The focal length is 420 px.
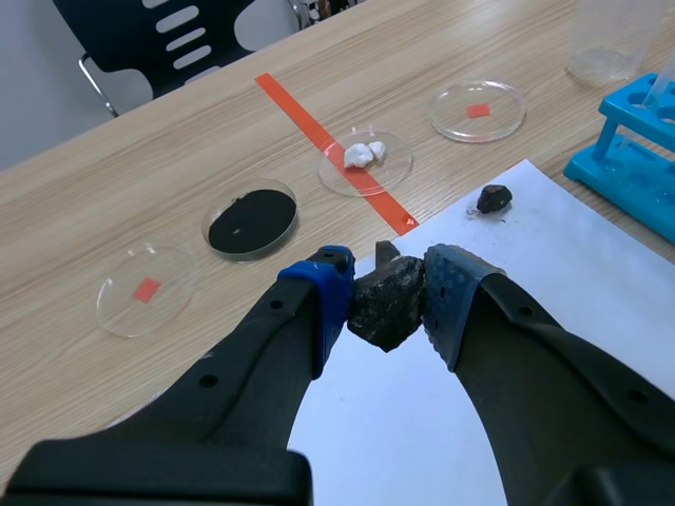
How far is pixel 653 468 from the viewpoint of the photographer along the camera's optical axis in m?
0.051

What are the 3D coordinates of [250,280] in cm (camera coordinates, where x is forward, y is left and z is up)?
(34.6, 7.5, -1.7)

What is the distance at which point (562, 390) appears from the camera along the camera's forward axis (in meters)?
0.079

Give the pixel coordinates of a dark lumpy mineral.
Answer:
[387,306]

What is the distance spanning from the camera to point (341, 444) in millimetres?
258

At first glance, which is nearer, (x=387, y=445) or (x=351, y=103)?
(x=387, y=445)

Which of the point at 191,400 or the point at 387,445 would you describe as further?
the point at 387,445

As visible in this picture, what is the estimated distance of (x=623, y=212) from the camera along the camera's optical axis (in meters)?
0.319

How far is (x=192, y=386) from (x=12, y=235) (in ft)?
1.597

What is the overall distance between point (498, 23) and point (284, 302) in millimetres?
542

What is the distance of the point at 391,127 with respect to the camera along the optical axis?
42.8cm

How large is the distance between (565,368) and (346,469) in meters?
0.205

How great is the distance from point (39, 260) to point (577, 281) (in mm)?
481

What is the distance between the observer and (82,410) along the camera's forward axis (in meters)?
0.305

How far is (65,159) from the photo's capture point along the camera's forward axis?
0.501 m

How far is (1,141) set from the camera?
3.111 feet

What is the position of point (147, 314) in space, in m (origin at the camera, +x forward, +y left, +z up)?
(0.345, 0.162, -0.045)

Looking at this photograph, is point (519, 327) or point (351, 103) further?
point (351, 103)
